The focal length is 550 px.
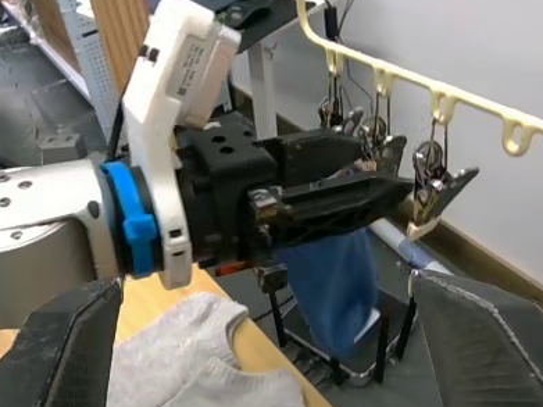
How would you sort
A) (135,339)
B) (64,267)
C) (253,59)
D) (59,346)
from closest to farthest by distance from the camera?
1. (59,346)
2. (64,267)
3. (135,339)
4. (253,59)

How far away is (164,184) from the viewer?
0.220 meters

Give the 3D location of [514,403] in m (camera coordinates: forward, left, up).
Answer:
(0.072, -0.032, -0.026)

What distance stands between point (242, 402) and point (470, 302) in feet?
1.131

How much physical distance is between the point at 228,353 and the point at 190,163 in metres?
0.237

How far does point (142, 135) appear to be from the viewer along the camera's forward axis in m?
0.216

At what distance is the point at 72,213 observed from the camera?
0.671 ft

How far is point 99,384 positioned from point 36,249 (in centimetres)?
12.5

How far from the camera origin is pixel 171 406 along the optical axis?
398 millimetres

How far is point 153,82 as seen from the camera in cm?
21.4

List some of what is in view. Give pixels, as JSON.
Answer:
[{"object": "blue sock", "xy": [338, 286]}]

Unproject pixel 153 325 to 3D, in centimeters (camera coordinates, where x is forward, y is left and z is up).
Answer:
(45.2, 10.1, -10.4)

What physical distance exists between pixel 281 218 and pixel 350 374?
0.906m

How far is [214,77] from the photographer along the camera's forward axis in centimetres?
22.5

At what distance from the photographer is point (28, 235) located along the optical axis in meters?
0.195

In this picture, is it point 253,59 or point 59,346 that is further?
point 253,59

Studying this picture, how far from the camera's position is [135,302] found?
48.4 cm

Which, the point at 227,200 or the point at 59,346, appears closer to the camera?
the point at 59,346
